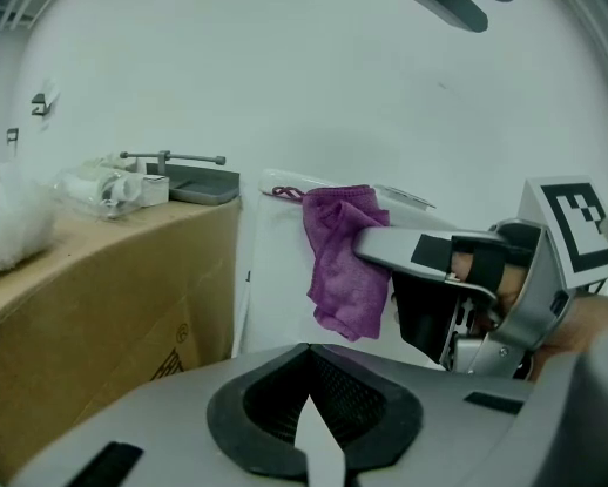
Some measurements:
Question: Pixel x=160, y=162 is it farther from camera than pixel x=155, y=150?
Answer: No.

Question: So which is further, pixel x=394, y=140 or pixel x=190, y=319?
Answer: pixel x=394, y=140

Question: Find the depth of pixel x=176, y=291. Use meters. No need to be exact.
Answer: 0.22

